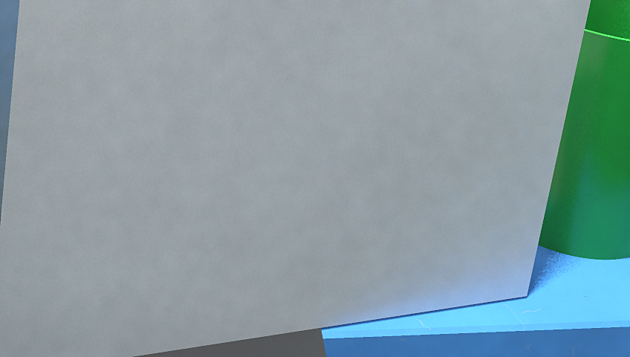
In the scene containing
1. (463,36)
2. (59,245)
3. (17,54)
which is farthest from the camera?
(463,36)

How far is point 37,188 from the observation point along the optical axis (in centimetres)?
53.2

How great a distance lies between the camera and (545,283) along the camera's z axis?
0.704 m

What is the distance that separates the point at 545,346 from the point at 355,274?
96 millimetres

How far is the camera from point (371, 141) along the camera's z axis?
0.604 metres

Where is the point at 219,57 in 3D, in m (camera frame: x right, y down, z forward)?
(-0.033, -0.042, 0.552)

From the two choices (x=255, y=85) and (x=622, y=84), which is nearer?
(x=255, y=85)

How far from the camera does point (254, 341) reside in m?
0.607

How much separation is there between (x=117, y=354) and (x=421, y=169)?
0.456ft

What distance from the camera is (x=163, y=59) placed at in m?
0.540

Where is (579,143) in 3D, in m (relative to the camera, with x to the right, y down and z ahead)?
(0.118, -0.016, 0.714)

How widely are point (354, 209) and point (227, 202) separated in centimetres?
5.8

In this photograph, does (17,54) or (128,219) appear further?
(128,219)

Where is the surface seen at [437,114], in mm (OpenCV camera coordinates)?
(47, -24, 617)

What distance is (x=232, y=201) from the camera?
1.900 ft

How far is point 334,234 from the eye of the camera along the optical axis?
0.612 m

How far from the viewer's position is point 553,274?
0.715m

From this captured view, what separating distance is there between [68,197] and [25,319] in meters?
0.046

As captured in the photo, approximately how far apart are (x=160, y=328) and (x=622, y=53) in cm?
24.3

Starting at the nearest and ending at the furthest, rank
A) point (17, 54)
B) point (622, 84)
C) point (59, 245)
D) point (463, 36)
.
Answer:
1. point (17, 54)
2. point (59, 245)
3. point (463, 36)
4. point (622, 84)

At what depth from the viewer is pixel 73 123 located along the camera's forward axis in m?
0.530

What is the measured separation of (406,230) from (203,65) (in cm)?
12.5

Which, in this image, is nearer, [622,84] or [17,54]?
[17,54]
